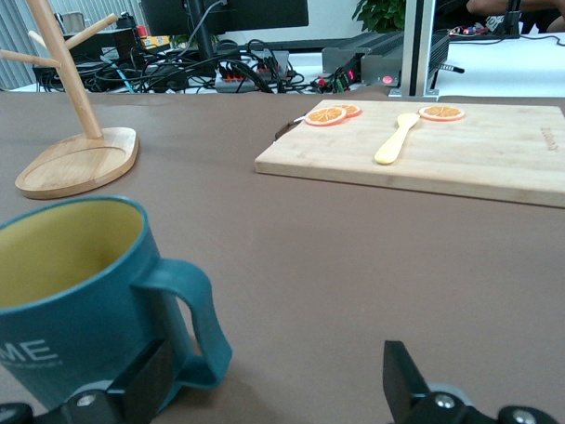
Using clock directions with 12 straight ahead, is the cup at (89, 291) nearer 9 o'clock or 3 o'clock for someone behind the camera facing the same way?
a: 3 o'clock
b: 9 o'clock
b: 9 o'clock

Suppose the picture is rotated 180 degrees. Which side of the gripper would the cup at (89, 291) then be on, left or right?
a: left
b: right
b: right

